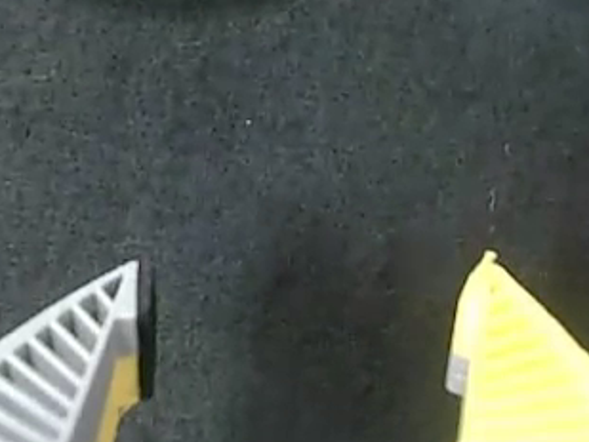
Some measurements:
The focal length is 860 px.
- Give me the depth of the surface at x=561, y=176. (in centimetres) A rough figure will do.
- 16 cm
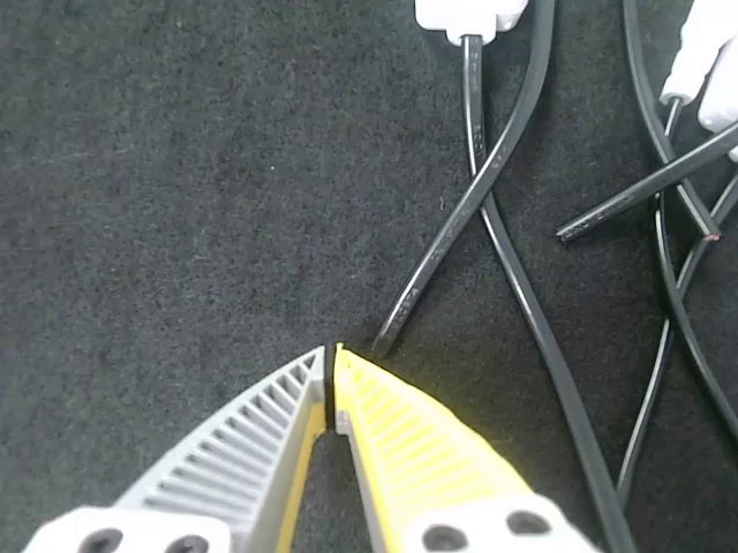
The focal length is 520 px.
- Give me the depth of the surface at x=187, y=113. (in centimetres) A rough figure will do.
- 14 cm
